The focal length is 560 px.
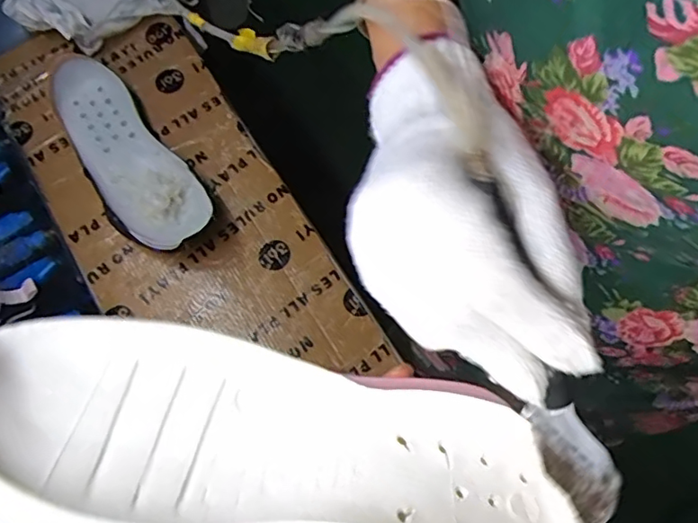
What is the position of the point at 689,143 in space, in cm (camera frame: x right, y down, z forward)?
(11.2, -3.9, 18.6)

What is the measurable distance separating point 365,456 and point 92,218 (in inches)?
18.78

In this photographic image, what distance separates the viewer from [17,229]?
0.637m

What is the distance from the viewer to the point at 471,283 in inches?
7.86

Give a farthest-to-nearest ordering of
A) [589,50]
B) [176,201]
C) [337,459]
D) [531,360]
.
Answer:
[176,201]
[337,459]
[531,360]
[589,50]

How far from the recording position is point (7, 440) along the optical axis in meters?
0.198

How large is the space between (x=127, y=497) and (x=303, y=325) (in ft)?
1.221

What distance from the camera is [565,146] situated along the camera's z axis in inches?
9.80

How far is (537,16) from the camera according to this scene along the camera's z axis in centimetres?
21.1

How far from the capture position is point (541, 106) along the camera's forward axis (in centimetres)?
23.9

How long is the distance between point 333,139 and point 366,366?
55.2 cm

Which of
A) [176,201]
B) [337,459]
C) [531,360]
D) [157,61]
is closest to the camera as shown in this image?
[531,360]

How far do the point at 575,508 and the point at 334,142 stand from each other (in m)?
0.841

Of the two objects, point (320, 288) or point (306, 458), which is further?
point (320, 288)

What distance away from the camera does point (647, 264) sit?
0.994 feet

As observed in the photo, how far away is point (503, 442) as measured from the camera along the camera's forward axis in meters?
0.270

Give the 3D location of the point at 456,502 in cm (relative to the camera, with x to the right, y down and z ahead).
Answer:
(4.7, 10.5, 24.5)

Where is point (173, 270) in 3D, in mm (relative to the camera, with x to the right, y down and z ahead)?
(-185, 10, 594)

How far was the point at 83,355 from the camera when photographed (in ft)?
0.749

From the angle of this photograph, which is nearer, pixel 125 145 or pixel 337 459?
pixel 337 459

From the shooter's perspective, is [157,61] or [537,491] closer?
[537,491]

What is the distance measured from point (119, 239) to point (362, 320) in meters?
0.273

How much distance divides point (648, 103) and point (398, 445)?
0.169m
